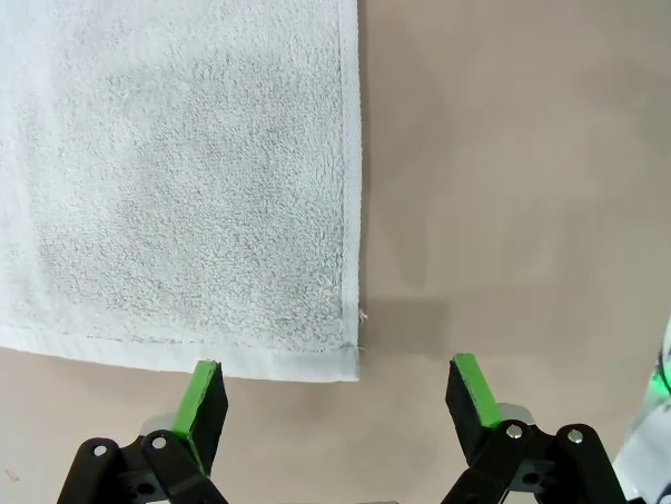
The distance from the camera to the table at pixel (528, 149) is 14.8 centimeters.
The range from the camera to the towel at pixel (183, 173) is 15.8 centimeters.
Out of pixel (404, 481) and pixel (272, 279), the one further from the camera is pixel (404, 481).
Seen from the camera, pixel (627, 7) lies at a depth of 12.4 centimeters.
Of pixel (65, 377) and pixel (161, 244), the camera is closer to pixel (161, 244).
